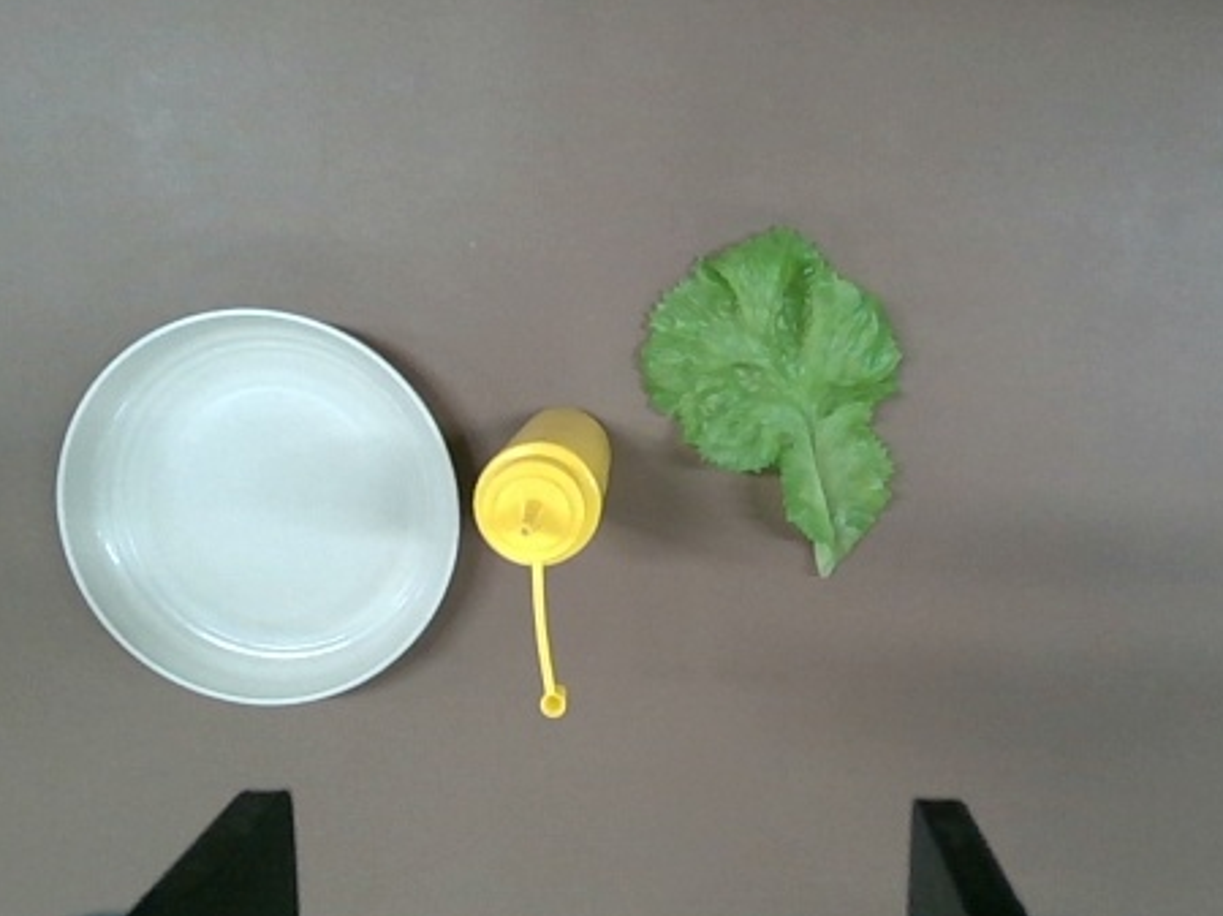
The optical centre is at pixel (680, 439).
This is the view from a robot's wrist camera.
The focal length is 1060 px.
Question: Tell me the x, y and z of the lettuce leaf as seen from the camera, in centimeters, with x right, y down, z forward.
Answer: (4.5, -4.1, 51.1)

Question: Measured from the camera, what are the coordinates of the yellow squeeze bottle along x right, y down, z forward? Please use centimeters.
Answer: (-4.9, 1.8, 38.2)

